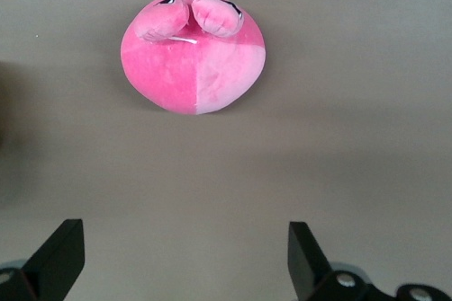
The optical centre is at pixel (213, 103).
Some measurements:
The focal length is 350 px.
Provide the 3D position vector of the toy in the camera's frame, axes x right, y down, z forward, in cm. [-1.9, -5.1, 39.1]
